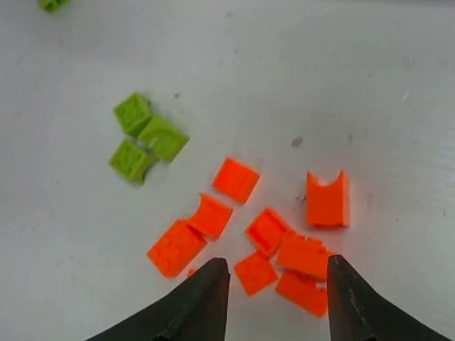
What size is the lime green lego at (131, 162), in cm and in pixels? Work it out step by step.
True size: about 1.8 cm
Endpoints: (122, 176), (142, 148)
Size in the image = sqrt((142 - 122)^2 + (176 - 148)^2) = 34 px
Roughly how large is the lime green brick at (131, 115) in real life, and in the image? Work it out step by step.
True size: about 1.9 cm
Endpoints: (121, 126), (147, 100)
Size in the image = sqrt((147 - 121)^2 + (126 - 100)^2) = 37 px
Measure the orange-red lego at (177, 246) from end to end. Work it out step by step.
True size: about 2.4 cm
Endpoints: (157, 267), (194, 230)
Size in the image = sqrt((194 - 157)^2 + (267 - 230)^2) = 52 px
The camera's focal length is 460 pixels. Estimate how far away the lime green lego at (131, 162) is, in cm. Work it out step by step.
Distance from the camera = focal length * true size / size in the image = 460 * 1.8 / 34 = 24.4 cm
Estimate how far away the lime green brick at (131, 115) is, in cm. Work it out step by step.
Distance from the camera = focal length * true size / size in the image = 460 * 1.9 / 37 = 23.6 cm
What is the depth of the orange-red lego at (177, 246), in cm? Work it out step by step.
Distance from the camera = focal length * true size / size in the image = 460 * 2.4 / 52 = 21.2 cm
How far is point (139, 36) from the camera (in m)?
0.25
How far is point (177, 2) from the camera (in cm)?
24.2
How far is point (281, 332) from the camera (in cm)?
20.2
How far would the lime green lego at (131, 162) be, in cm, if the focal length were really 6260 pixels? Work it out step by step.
Distance from the camera = focal length * true size / size in the image = 6260 * 1.8 / 34 = 331.4 cm
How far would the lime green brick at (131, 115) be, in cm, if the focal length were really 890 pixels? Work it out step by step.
Distance from the camera = focal length * true size / size in the image = 890 * 1.9 / 37 = 45.7 cm
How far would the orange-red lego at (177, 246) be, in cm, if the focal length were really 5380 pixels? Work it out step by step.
Distance from the camera = focal length * true size / size in the image = 5380 * 2.4 / 52 = 248.3 cm
